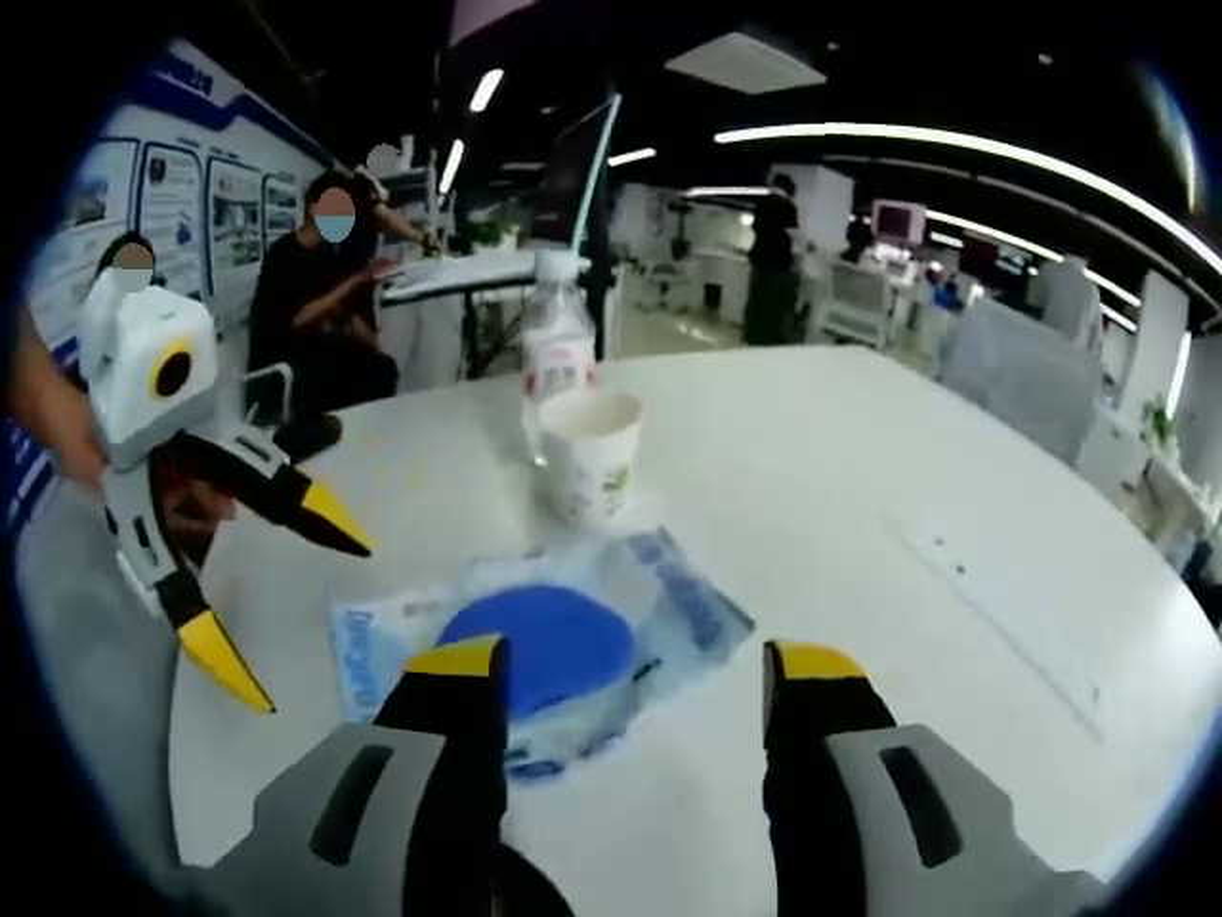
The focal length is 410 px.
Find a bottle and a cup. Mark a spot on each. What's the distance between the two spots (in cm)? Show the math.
Bottle: pixel (558, 329), depth ≈ 28.0 cm
Cup: pixel (587, 425), depth ≈ 29.1 cm
Difference in the image plane ≈ 7.3 cm
Depth difference = 29.1 - 28.0 = 1.1 cm
Distance = √(difference in the image plane² + depth difference²) = √(7.3² + 1.1²) = 7.4 cm
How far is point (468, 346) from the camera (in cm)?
148.5
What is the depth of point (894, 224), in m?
2.247
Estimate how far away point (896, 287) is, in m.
2.134
